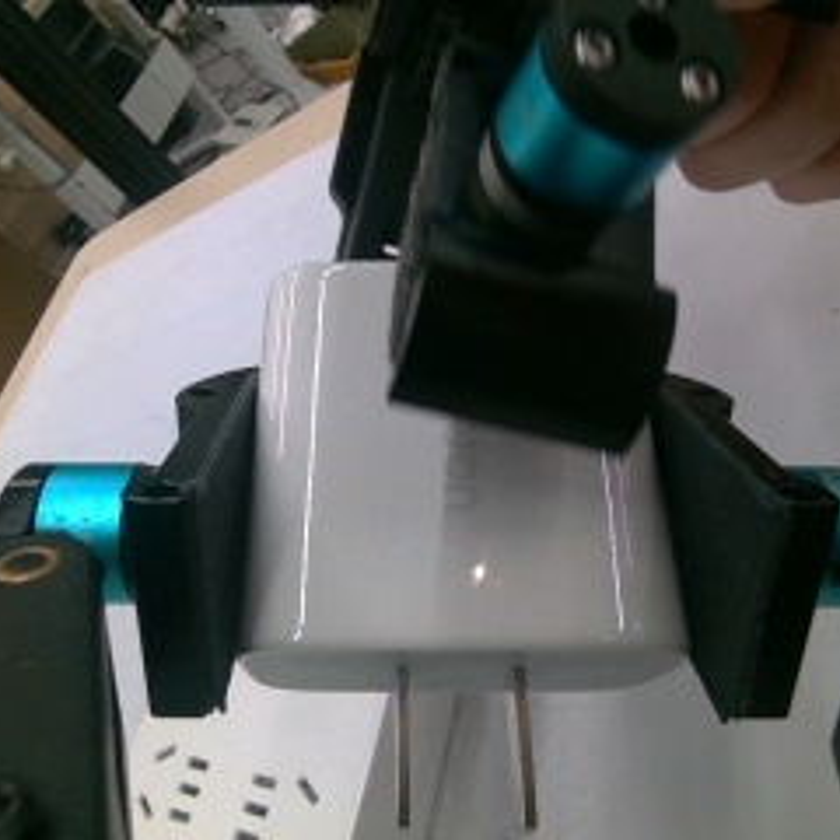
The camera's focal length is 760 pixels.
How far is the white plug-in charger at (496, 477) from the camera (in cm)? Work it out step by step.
True size ≈ 4.4 cm
Opposite edges: (257, 477), (656, 477)
Apparent size = 656 − 257 = 399 px
Depth = focal length × true size / apparent size = 760 × 4.4 / 399 = 8.4 cm
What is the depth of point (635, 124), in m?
0.074
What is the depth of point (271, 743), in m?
0.193
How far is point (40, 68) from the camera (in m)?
1.252
